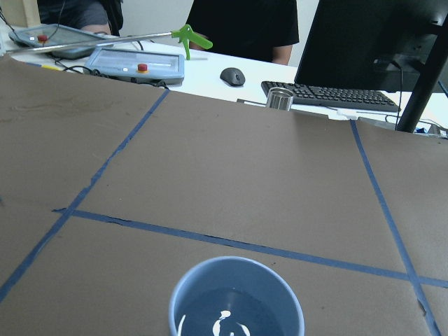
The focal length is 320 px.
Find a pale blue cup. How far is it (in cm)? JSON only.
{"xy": [229, 295], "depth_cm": 23.0}
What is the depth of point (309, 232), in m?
0.399
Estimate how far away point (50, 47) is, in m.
1.009
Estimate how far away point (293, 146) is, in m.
0.571
